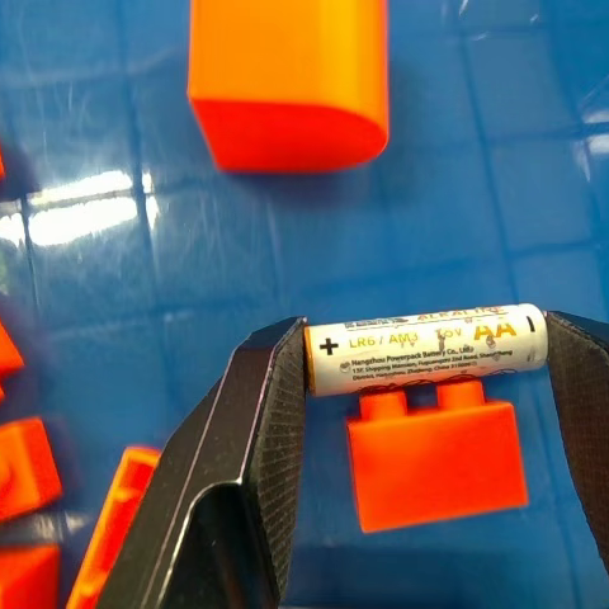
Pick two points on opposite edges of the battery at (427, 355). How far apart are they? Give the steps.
Physical span: about 1.4 cm
Edges: (423, 314), (430, 381)
Apparent span = sqrt((430 - 423)^2 + (381 - 314)^2) = 67 px
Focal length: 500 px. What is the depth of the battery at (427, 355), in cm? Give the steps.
Distance from the camera = focal length * physical span / apparent span = 500 * 1.4 / 67 = 10.4 cm
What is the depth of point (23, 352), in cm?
10.8
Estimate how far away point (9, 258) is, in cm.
11.1
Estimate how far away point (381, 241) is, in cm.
11.9
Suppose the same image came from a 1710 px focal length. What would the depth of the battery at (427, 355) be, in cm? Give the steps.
Distance from the camera = focal length * physical span / apparent span = 1710 * 1.4 / 67 = 35.7 cm
